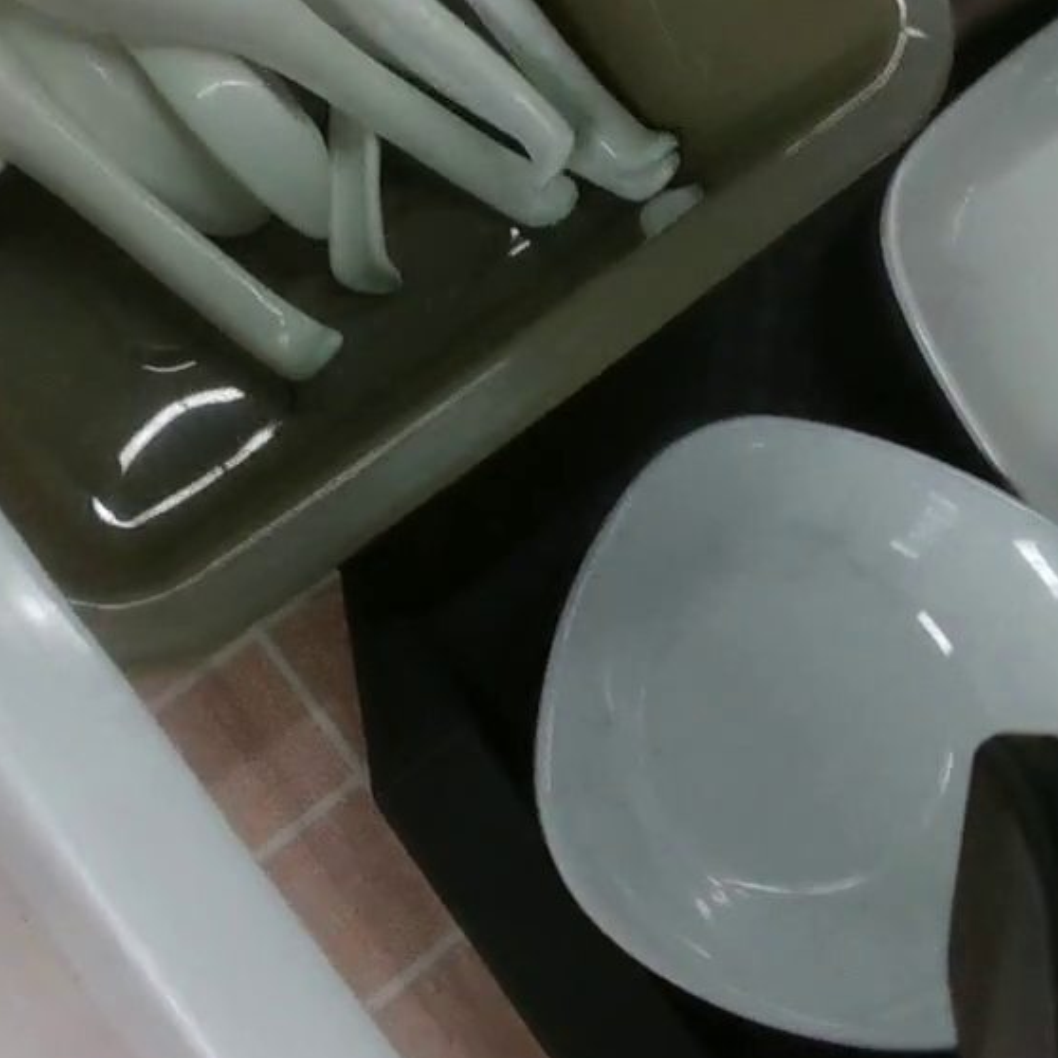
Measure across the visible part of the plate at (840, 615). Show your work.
Real size ≈ 12.9 cm
Edge pixels: (664, 975), (964, 476)
Size in the image = √((964 − 664)² + (975 − 476)²) = 582 px
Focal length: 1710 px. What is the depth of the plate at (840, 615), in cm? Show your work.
Distance from the camera = focal length × real size / size in the image = 1710 × 12.9 / 582 = 37.9 cm
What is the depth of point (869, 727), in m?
0.385
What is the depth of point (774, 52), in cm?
37.3
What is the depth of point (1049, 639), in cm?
38.4
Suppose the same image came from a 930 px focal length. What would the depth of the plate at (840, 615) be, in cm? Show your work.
Distance from the camera = focal length × real size / size in the image = 930 × 12.9 / 582 = 20.6 cm
